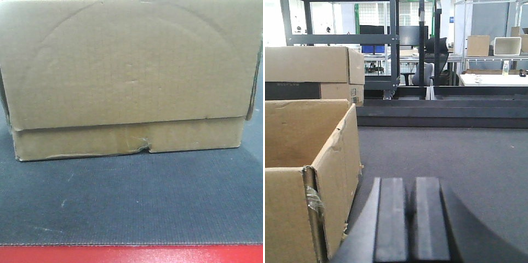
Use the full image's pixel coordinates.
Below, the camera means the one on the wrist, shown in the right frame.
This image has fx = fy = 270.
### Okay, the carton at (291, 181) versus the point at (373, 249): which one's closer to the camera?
The point at (373, 249)

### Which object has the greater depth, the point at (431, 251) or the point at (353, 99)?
The point at (353, 99)

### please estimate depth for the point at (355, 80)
44.1 inches

